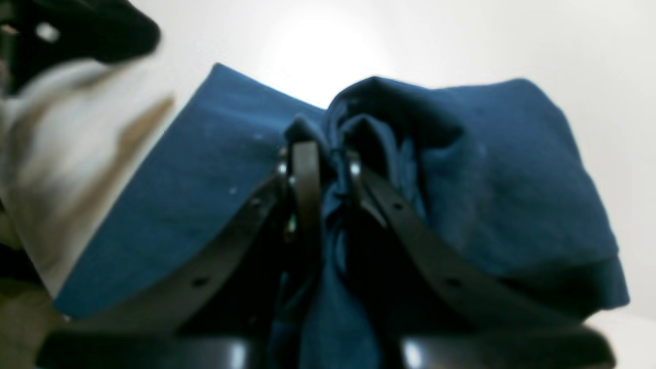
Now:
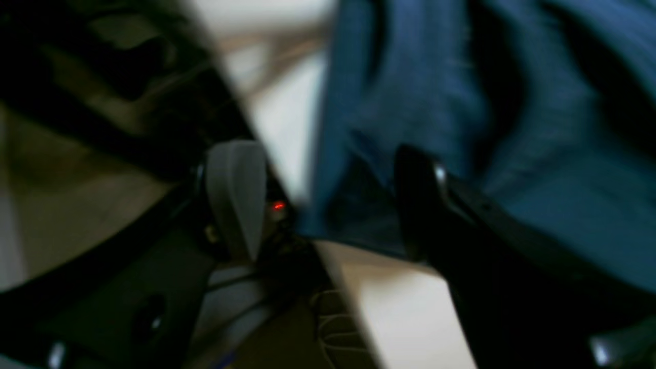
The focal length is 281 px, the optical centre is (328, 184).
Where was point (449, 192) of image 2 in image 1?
on the gripper
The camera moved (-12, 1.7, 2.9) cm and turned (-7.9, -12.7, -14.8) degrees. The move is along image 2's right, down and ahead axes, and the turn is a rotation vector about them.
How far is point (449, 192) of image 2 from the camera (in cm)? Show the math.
Match in image 1: it moves with the camera, so can't triangulate
Estimated depth ≈ 7.8 cm
